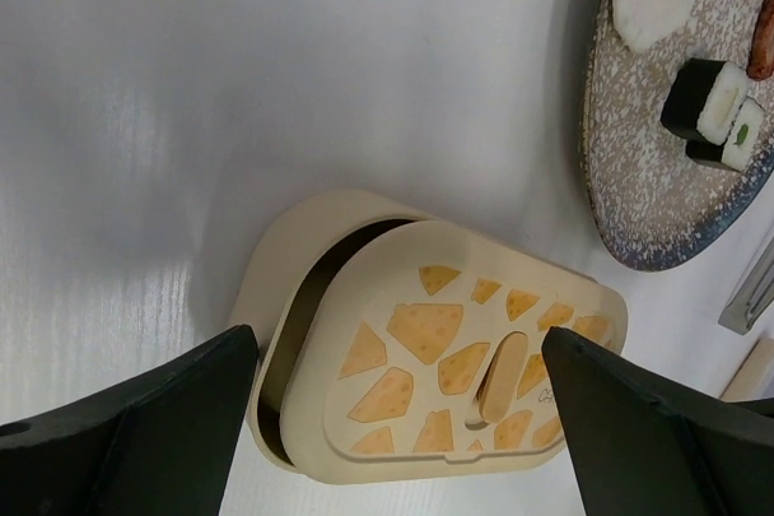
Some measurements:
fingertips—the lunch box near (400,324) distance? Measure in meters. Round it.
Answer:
0.02 m
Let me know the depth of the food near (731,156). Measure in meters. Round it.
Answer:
0.31 m
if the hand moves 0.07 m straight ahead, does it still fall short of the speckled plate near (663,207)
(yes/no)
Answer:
yes
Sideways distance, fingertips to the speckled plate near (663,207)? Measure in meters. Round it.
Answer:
0.17 m to the right
